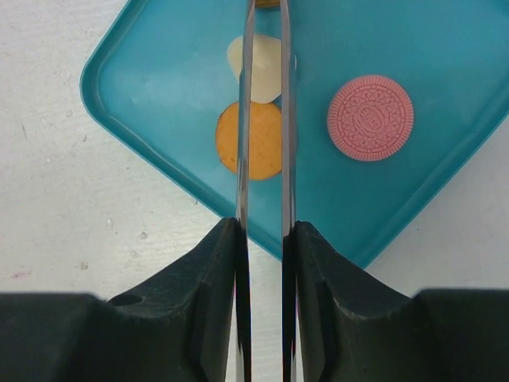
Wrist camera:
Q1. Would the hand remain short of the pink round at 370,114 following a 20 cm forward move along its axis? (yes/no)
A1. no

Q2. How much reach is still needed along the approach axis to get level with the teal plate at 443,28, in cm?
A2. The teal plate at 443,28 is 10.5 cm ahead.

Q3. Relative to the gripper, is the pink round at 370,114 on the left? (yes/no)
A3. no

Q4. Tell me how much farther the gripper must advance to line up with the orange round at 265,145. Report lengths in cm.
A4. It's 6.2 cm.

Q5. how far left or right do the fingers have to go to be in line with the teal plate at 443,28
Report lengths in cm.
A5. Roughly 9.2 cm right.

